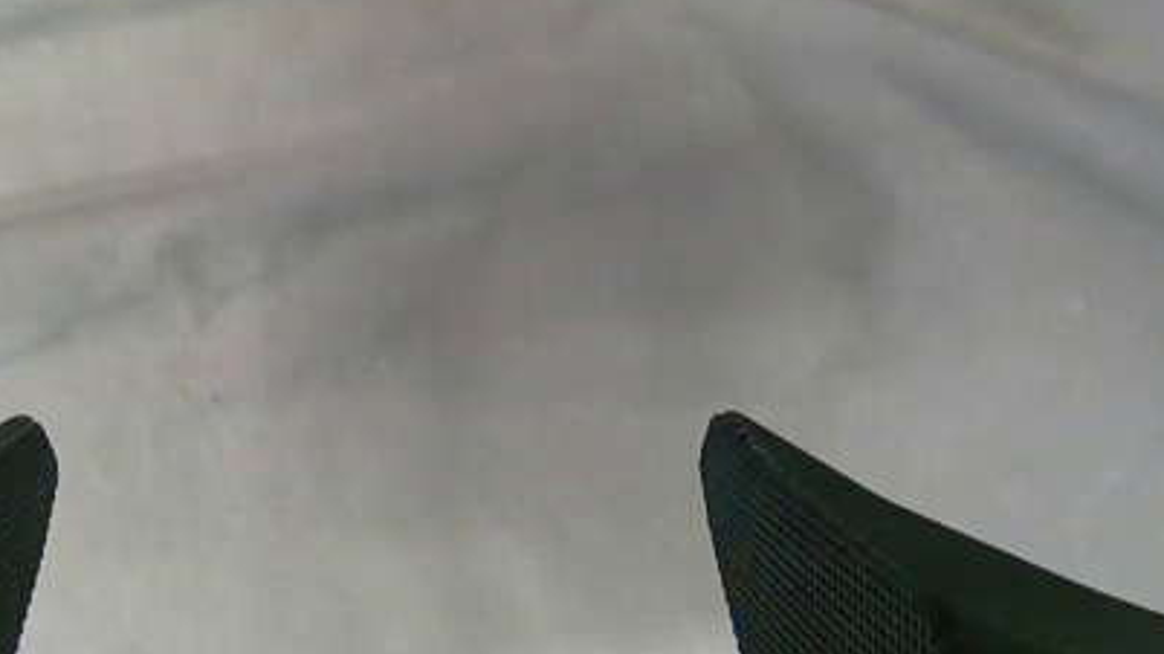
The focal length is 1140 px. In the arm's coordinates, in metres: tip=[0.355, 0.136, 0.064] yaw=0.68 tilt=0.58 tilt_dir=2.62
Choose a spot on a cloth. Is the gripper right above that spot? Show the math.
Cloth: at (360, 56)
Spot straight below the gripper: (446, 315)
Error right in the picture ~ -0.014 m
Error up in the picture ~ 0.043 m
Picture right, in the arm's axes = (cos(yaw), sin(yaw)) = (cos(0.68), sin(0.68)) = (0.778, 0.629)
Picture up, in the arm's axes = (-sin(yaw), cos(yaw)) = (-0.629, 0.778)
Move = error right * picture right + error up * picture up = -0.014 * (0.778, 0.629) + 0.043 * (-0.629, 0.778) = (-0.038, 0.025) m
Target = tip + move = (0.355, 0.136) + (-0.038, 0.025) = (0.317, 0.161) m
Length of the move = sqrt((-0.038)**2 + 0.025**2) = 0.045 m
Lined up (within 0.02 m)? 0.045 >= 0.02, so no
